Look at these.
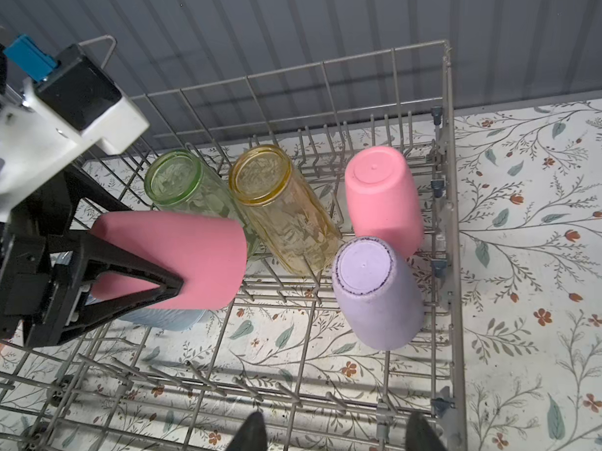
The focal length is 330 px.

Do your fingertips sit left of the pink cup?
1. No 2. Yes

2

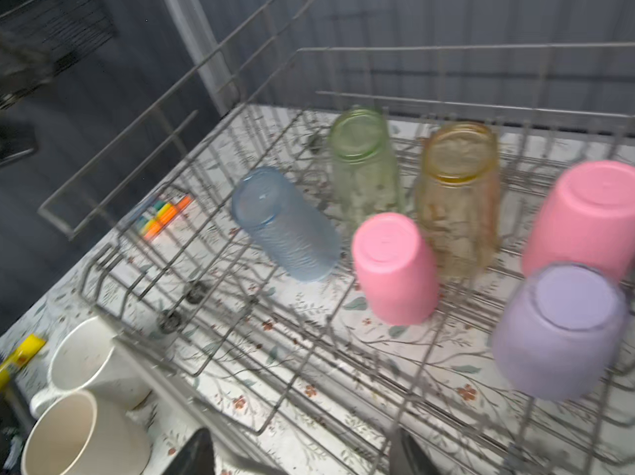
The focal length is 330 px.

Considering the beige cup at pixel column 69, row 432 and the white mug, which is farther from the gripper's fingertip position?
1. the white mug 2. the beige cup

1

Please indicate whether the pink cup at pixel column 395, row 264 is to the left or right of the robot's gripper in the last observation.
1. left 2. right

2

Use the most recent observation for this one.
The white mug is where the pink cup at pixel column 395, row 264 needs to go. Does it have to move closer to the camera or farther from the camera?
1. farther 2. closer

1

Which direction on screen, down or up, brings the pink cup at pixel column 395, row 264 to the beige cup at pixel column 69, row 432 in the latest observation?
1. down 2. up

1

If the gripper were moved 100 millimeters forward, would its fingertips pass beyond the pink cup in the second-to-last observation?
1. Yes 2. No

2

